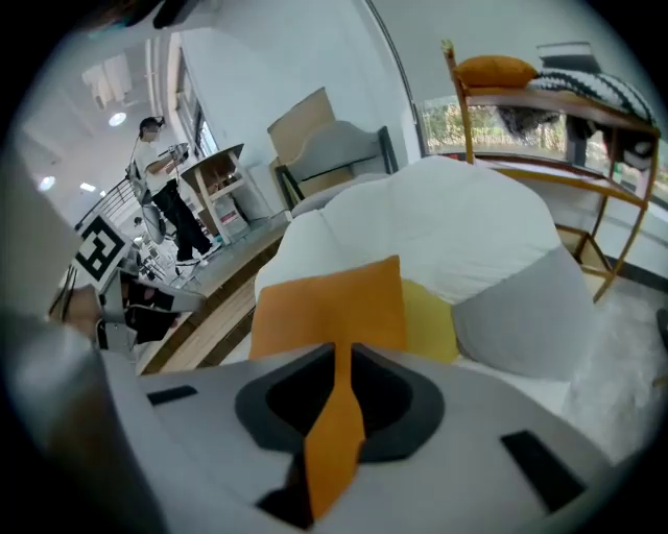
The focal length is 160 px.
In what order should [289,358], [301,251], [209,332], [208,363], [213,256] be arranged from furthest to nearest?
[213,256] → [209,332] → [208,363] → [301,251] → [289,358]

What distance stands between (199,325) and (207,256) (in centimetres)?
87.6

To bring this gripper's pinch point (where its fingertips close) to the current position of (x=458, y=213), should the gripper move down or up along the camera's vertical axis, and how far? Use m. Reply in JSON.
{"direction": "up", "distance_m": 0.185}

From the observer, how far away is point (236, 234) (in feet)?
5.105

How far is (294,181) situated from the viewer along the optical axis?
2.321 feet

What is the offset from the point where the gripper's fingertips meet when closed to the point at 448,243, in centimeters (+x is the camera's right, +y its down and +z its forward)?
(27.8, -11.4, 24.0)

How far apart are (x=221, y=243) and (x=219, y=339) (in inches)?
50.09

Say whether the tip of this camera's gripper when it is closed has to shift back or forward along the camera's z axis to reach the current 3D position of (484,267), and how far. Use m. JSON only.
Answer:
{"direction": "forward", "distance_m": 0.175}

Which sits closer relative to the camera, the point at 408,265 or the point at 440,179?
the point at 440,179

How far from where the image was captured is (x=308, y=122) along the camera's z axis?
74.9 centimetres

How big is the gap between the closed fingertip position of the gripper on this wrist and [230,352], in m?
0.887

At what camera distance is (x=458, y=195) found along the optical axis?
31.1 centimetres

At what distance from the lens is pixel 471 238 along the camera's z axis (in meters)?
0.301

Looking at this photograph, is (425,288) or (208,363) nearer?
(425,288)

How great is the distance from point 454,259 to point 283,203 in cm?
150.9

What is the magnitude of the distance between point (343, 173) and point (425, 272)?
799mm

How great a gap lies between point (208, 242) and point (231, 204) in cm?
48.7

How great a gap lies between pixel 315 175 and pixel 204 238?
1.408 meters

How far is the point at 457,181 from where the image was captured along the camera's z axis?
0.309 m

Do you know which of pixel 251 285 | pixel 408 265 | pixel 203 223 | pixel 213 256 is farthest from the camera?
pixel 203 223

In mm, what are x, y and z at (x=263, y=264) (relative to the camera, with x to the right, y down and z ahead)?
(-553, -25, 1084)

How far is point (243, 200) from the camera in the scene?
1.744 metres

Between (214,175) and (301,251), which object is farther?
(214,175)

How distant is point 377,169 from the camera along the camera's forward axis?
0.776m

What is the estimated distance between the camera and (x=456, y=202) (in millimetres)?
317

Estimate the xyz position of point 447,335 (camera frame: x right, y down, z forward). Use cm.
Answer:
(24.3, 15.3, 30.1)

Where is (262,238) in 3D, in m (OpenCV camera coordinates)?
(-0.684, -0.262, 1.310)
